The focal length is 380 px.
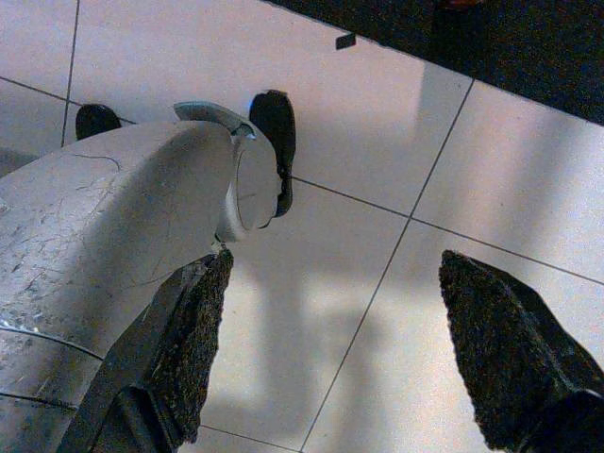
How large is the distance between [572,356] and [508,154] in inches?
23.83

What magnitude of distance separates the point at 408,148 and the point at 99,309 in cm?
55.1

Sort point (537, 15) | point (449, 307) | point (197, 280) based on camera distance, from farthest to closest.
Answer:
point (537, 15) → point (449, 307) → point (197, 280)

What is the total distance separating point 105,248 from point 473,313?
10.4 centimetres

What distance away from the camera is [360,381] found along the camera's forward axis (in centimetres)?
72.2

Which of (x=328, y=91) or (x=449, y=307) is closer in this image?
(x=449, y=307)

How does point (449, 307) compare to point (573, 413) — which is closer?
point (573, 413)

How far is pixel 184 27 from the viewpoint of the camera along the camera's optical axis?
561 millimetres

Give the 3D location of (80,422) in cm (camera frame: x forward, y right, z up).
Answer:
(6.3, -3.7, -3.3)

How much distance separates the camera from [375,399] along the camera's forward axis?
72.7cm

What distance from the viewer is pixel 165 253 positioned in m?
0.139

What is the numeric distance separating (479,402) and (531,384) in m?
0.020

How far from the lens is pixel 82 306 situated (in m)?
0.101

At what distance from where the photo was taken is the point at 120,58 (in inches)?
22.70

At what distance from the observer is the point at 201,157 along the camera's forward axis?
18.6 cm

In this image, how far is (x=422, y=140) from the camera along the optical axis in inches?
23.01

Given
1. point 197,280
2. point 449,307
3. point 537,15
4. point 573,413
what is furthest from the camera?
point 537,15

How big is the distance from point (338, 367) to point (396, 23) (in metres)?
0.593

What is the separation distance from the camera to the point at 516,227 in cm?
62.4

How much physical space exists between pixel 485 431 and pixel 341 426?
0.749m

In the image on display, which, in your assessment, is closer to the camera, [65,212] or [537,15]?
[65,212]

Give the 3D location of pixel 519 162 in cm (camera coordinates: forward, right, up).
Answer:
(59.7, 34.1, 9.2)

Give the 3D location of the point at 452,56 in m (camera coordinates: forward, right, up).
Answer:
(0.586, 0.232, 0.254)
